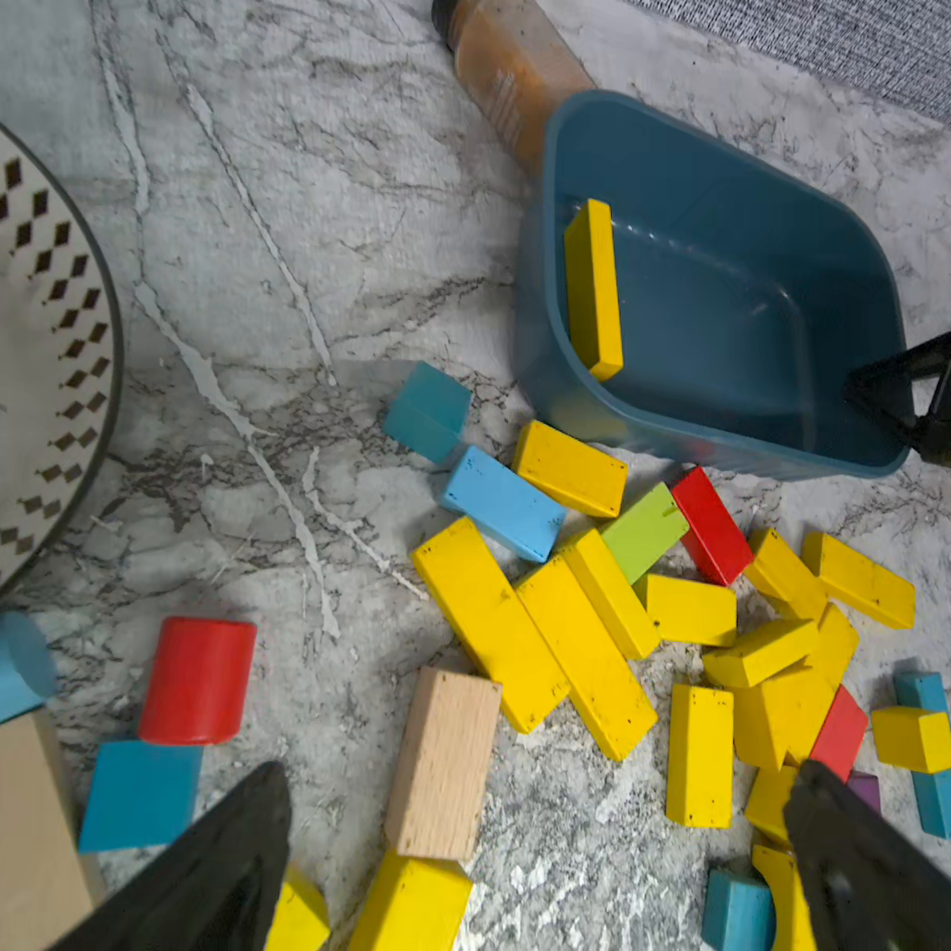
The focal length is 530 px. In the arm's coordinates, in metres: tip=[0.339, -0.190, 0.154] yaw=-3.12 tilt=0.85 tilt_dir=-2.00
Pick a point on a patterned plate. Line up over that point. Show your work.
Patterned plate: at (84, 330)
Going straight down, the gripper lands at: (380, 705)
Error right in the picture ≈ -0.111 m
Error up in the picture ≈ 0.116 m
Picture right, in the arm's axes = (cos(yaw), sin(yaw)) = (cos(-3.12), sin(-3.12)) = (-1.000, -0.022)
Picture up, in the arm's axes = (-sin(yaw), cos(yaw)) = (0.022, -1.000)
Move = error right * picture right + error up * picture up = -0.111 * (-1.000, -0.022) + 0.116 * (0.022, -1.000) = (0.114, -0.114) m
New position = tip + move = (0.339, -0.190) + (0.114, -0.114) = (0.453, -0.304) m
Length of the move = sqrt(0.114^2 + (-0.114)^2) = 0.161 m
Lined up before moving (within 0.02 m)? 0.161 >= 0.02, so no
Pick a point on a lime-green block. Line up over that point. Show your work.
Lime-green block: at (643, 532)
Going straight down, the gripper lands at: (380, 705)
Error right in the picture ≈ 0.123 m
Error up in the picture ≈ 0.073 m
Picture right, in the arm's axes = (cos(yaw), sin(yaw)) = (cos(-3.12), sin(-3.12)) = (-1.000, -0.022)
Picture up, in the arm's axes = (-sin(yaw), cos(yaw)) = (0.022, -1.000)
Move = error right * picture right + error up * picture up = 0.123 * (-1.000, -0.022) + 0.073 * (0.022, -1.000) = (-0.121, -0.076) m
New position = tip + move = (0.339, -0.190) + (-0.121, -0.076) = (0.218, -0.266) m
Length of the move = sqrt((-0.121)^2 + (-0.076)^2) = 0.143 m
Lined up before moving (within 0.02 m)? 0.143 >= 0.02, so no
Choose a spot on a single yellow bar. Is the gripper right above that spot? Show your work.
Single yellow bar: at (595, 287)
Going straight down, the gripper lands at: (380, 705)
Error right in the picture ≈ 0.084 m
Error up in the picture ≈ 0.182 m
Picture right, in the arm's axes = (cos(yaw), sin(yaw)) = (cos(-3.12), sin(-3.12)) = (-1.000, -0.022)
Picture up, in the arm's axes = (-sin(yaw), cos(yaw)) = (0.022, -1.000)
Move = error right * picture right + error up * picture up = 0.084 * (-1.000, -0.022) + 0.182 * (0.022, -1.000) = (-0.080, -0.184) m
New position = tip + move = (0.339, -0.190) + (-0.080, -0.184) = (0.259, -0.374) m
Length of the move = sqrt((-0.080)^2 + (-0.184)^2) = 0.201 m
Lined up (within 0.02 m)? 0.201 >= 0.02, so no
